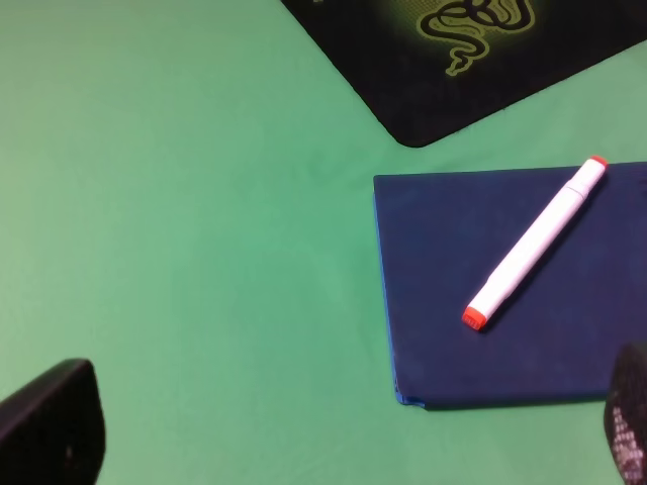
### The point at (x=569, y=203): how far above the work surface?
It's 0.027 meters up.

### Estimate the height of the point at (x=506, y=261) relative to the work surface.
Its height is 0.022 meters.

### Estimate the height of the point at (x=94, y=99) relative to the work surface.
It's 0.000 meters up.

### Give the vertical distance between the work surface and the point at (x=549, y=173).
It's 0.015 meters up.

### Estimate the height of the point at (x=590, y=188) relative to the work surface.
It's 0.024 meters up.

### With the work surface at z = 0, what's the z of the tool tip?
I'd estimate 0.232 meters.

